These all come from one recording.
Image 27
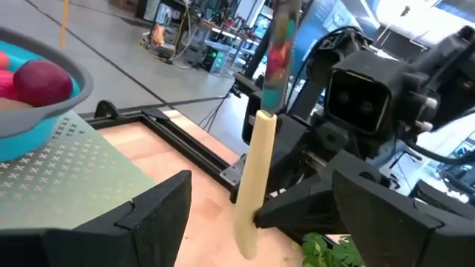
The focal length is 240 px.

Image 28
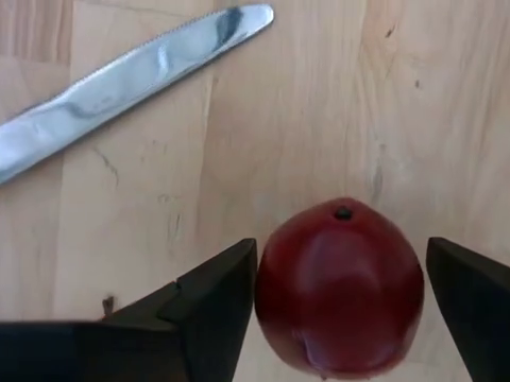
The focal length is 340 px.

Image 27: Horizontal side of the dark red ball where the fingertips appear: right
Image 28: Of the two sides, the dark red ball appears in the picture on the right.
